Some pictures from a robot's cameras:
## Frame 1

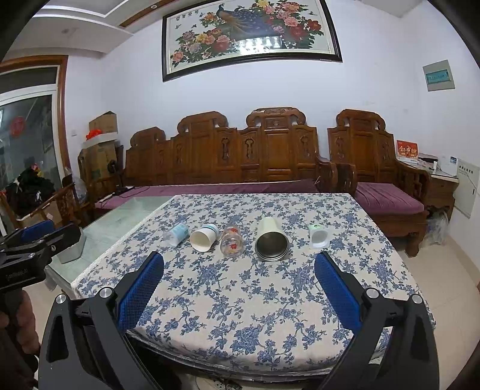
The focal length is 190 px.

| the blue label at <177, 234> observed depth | 0.57 m. |
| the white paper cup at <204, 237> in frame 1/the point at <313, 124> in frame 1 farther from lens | The point at <313, 124> in frame 1. |
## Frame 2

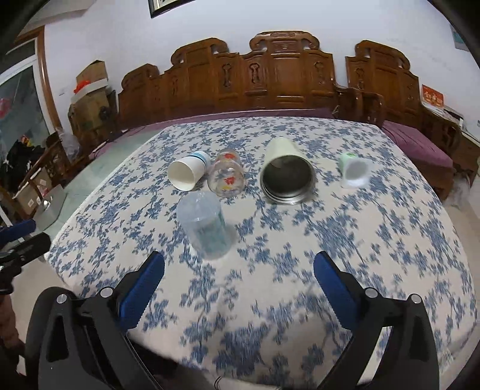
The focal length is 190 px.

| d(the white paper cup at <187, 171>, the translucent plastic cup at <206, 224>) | 0.19 m. |
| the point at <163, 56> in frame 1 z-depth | 1.45 m. |
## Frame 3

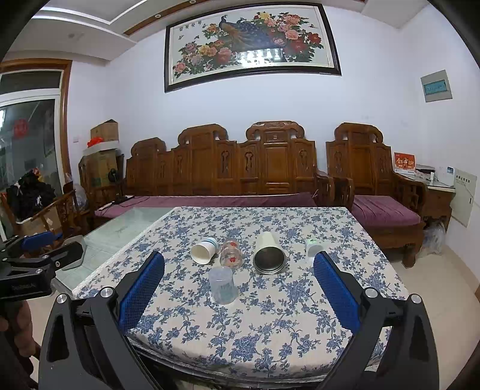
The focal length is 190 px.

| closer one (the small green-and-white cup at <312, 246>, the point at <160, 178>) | The small green-and-white cup at <312, 246>. |
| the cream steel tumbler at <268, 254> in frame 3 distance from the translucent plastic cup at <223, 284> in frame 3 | 0.18 m. |
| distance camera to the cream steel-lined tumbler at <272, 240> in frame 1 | 0.49 m. |
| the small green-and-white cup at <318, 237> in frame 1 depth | 0.49 m. |
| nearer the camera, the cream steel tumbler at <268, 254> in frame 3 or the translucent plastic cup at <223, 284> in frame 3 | The translucent plastic cup. |
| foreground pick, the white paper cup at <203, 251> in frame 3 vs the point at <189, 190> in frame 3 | The white paper cup at <203, 251> in frame 3. |
